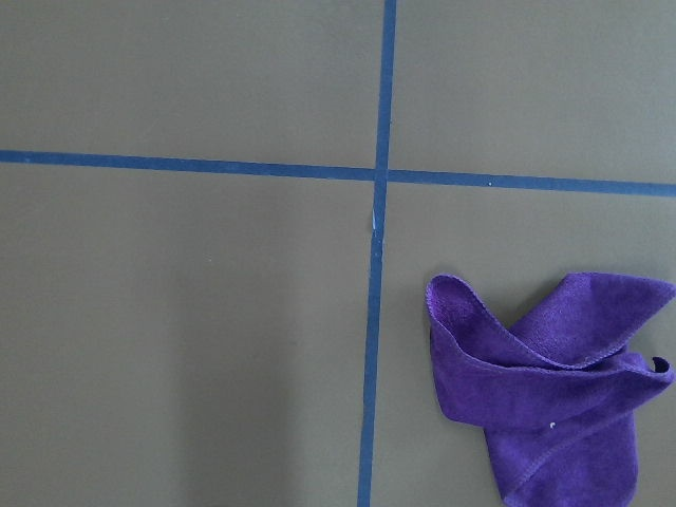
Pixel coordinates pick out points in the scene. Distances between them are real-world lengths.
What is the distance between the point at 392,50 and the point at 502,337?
0.240 m

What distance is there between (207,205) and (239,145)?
55 millimetres

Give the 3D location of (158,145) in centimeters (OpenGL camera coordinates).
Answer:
(-14.6, 8.6, -39.4)

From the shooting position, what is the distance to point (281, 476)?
0.385 m

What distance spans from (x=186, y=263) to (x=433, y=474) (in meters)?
0.257

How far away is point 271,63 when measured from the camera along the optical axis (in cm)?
39.5

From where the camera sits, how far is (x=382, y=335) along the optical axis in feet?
1.272

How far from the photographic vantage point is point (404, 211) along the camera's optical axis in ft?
1.280

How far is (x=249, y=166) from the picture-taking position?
1.286 ft

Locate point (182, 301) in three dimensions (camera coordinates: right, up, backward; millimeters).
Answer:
(-125, -40, -390)

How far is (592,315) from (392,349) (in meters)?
0.153

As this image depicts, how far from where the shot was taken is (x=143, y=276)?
0.391 metres

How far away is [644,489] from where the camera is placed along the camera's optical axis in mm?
384

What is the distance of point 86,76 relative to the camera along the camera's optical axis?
1.301 ft

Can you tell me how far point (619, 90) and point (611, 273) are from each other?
147 mm

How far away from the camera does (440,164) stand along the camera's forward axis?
1.282 feet

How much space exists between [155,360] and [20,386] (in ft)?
0.364

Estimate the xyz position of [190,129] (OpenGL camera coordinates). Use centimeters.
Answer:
(-12.0, 9.9, -39.4)
